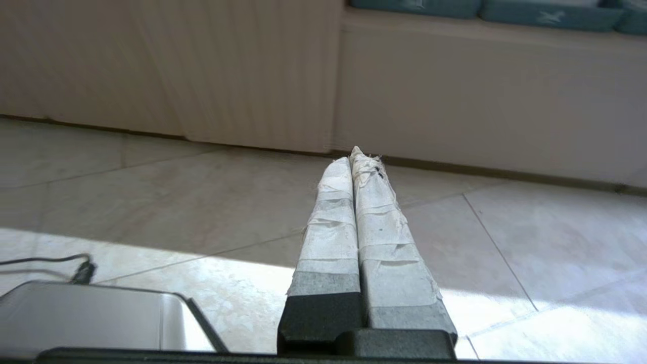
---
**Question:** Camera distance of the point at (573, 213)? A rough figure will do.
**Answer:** 91 centimetres

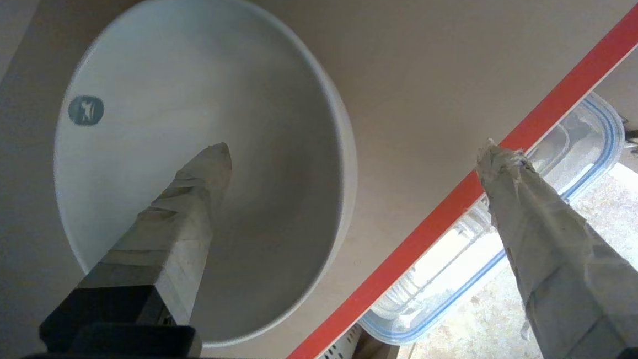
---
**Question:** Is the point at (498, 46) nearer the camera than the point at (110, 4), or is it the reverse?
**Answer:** the point at (498, 46)

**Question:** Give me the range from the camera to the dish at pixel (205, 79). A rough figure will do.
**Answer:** 14 centimetres

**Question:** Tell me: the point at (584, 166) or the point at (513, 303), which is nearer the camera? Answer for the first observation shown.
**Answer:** the point at (513, 303)

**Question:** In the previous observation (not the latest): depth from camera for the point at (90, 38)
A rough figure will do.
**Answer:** 71 centimetres

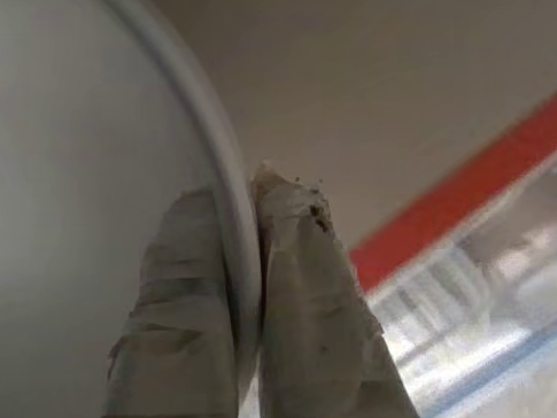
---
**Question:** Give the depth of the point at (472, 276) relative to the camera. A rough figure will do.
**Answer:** 35 centimetres

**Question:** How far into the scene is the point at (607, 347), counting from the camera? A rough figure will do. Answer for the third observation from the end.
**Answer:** 71 centimetres

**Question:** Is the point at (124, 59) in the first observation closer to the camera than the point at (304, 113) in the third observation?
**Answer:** no

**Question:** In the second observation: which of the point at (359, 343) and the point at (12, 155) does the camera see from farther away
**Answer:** the point at (359, 343)

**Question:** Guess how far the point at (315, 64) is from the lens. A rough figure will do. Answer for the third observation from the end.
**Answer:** 70 centimetres

